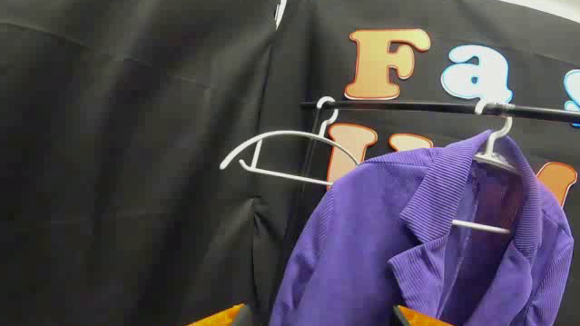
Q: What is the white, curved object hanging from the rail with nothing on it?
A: It is an empty clothes hanger.
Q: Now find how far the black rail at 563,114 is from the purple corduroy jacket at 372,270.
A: 0.334 m.
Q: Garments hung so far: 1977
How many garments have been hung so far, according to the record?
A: 1977 garments
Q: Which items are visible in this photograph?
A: A purple jacket, white hangers, a dark rail, colourful cut-out letters and a black fabric backdrop are visible.
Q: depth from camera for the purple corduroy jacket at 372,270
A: 0.313 m.
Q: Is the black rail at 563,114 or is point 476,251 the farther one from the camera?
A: Point 476,251.
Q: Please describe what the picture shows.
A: A purple jacket hangs on a white hanger from a dark rail beside an empty white hanger, in front of black fabric decorated with orange and blue letters.
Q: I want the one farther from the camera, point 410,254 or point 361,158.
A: Point 361,158.
